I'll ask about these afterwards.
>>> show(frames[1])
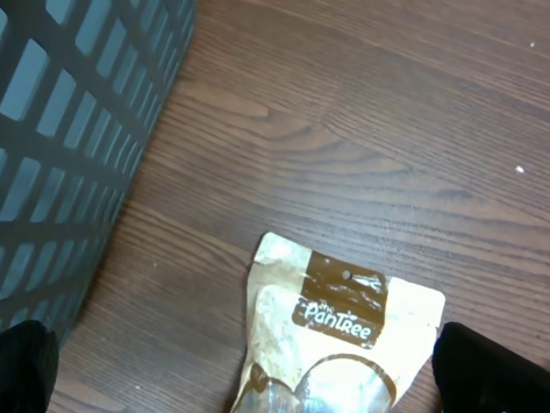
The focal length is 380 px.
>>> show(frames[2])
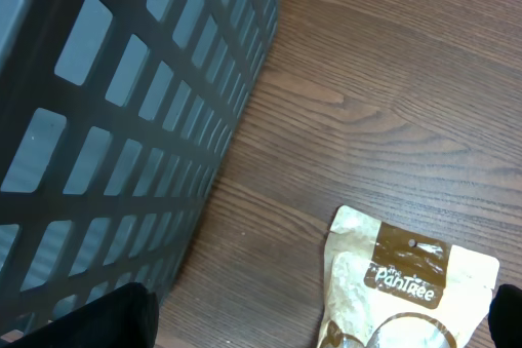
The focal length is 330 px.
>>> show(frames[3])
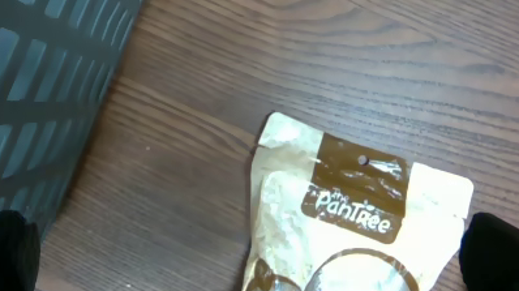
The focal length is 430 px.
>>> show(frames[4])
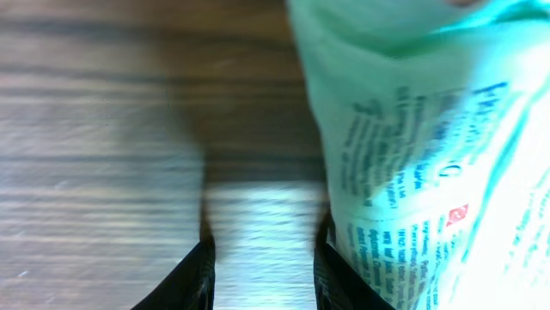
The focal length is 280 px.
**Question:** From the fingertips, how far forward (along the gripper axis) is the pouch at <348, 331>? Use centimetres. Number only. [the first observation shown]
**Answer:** 15.7

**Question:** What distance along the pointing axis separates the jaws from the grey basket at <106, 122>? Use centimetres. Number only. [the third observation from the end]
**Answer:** 5.2

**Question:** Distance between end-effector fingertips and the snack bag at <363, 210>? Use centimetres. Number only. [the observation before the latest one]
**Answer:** 23.0

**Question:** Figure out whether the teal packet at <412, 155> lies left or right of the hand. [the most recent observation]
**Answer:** right

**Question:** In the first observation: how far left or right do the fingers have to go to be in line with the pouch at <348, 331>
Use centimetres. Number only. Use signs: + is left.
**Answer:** -9.3

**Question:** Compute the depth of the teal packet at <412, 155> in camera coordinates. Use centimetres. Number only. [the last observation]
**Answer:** 7.3

